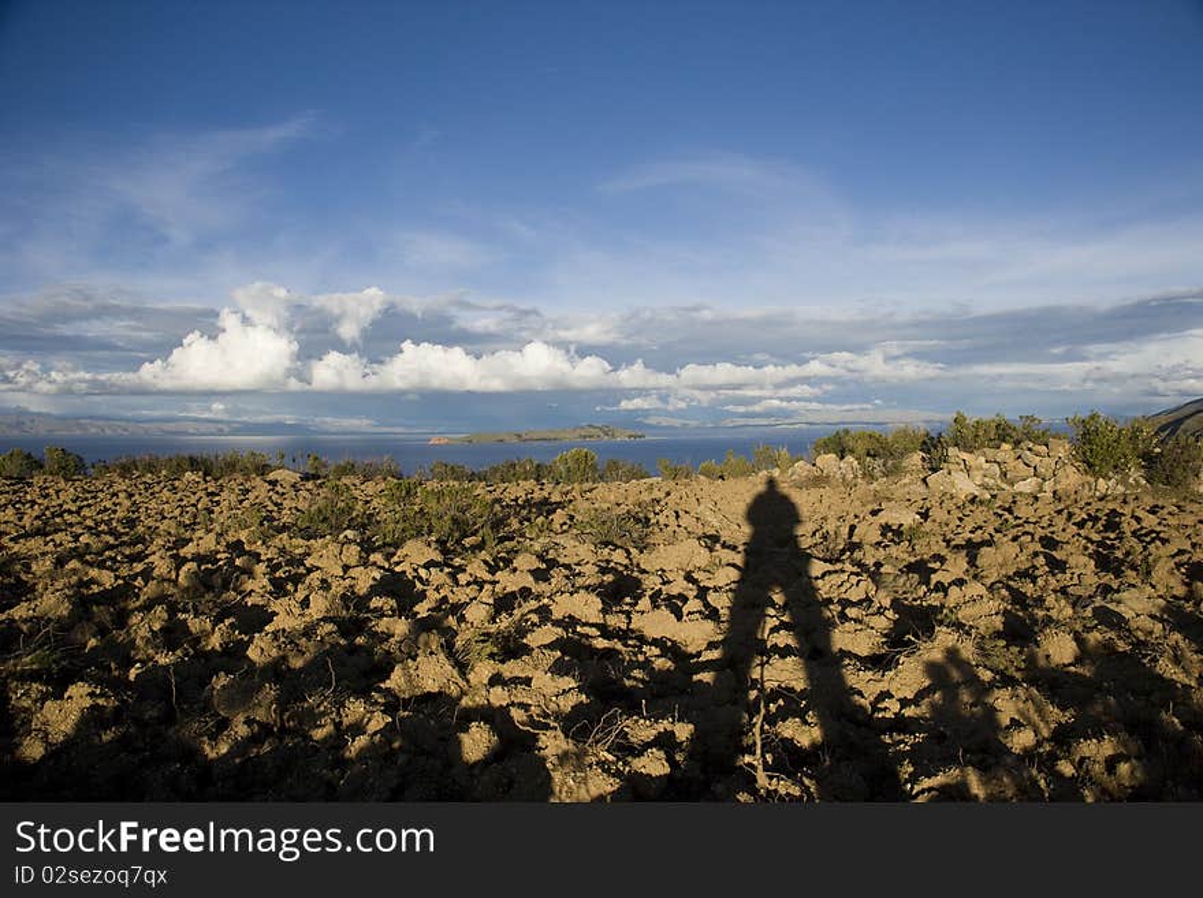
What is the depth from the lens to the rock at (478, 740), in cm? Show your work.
Opposite edges: (477, 721), (477, 764)
Actual size across the line of sight ~ 25.5 cm
Size in the image = 764 - 721 = 43 px
Focal length ~ 620 px
Distance = focal length * actual size / size in the image = 620 * 25.5 / 43 = 367.7 cm
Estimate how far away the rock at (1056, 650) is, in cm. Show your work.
Opposite edges: (1038, 650), (1079, 650)
Actual size across the line of sight ~ 32.3 cm
Size in the image = 1079 - 1038 = 41 px
Distance = focal length * actual size / size in the image = 620 * 32.3 / 41 = 488.4 cm
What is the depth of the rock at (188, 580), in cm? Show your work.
Opposite edges: (190, 560), (190, 599)
Actual size across the line of sight ~ 37.6 cm
Size in the image = 599 - 560 = 39 px
Distance = focal length * actual size / size in the image = 620 * 37.6 / 39 = 597.7 cm
